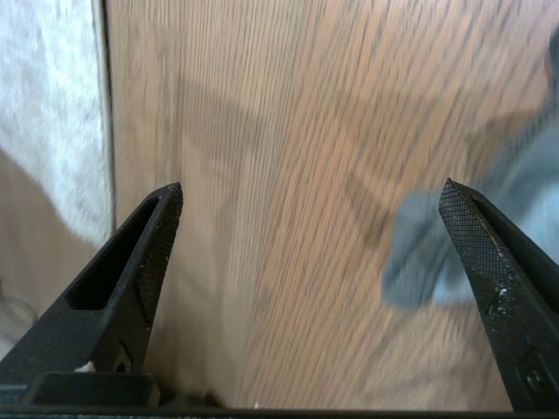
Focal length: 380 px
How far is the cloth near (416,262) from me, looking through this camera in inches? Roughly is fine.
10
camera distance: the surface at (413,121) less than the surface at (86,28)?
yes
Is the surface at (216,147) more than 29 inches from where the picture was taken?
no
